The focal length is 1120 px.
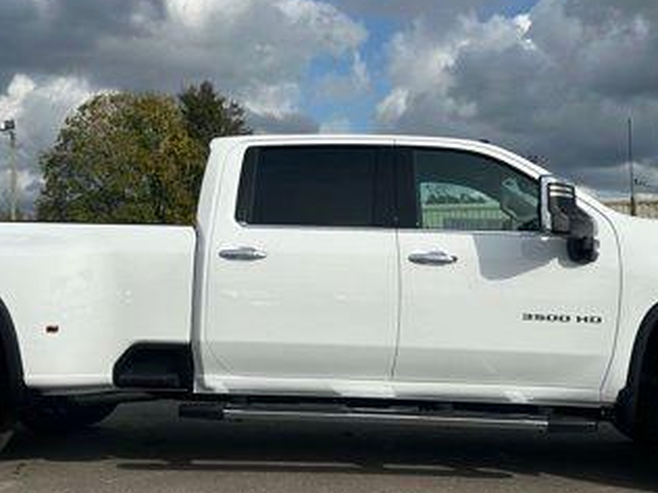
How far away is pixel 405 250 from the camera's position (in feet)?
20.9

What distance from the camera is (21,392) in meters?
6.66

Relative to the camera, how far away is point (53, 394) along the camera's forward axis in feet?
22.0

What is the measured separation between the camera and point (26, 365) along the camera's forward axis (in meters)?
6.57

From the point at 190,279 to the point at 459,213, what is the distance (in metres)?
1.61

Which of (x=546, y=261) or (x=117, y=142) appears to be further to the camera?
(x=117, y=142)

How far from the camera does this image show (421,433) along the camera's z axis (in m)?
8.33

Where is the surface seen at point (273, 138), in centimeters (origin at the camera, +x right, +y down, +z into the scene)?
(-34, -67, 687)

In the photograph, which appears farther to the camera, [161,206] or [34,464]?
[161,206]

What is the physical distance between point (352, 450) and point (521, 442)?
1.27m

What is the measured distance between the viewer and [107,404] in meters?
7.39

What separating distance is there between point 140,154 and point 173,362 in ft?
125

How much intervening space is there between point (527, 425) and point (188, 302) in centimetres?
204

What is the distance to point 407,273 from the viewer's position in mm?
6346

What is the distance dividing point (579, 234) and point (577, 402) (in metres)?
0.98

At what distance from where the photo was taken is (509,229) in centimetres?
644

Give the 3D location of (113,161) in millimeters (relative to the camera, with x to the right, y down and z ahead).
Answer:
(-8364, -3330, 43745)

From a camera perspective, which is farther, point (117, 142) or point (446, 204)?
point (117, 142)

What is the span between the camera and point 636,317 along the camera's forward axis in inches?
245

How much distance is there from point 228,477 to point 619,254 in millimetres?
2679

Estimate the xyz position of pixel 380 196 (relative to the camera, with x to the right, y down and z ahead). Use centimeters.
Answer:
(30, -30, 661)
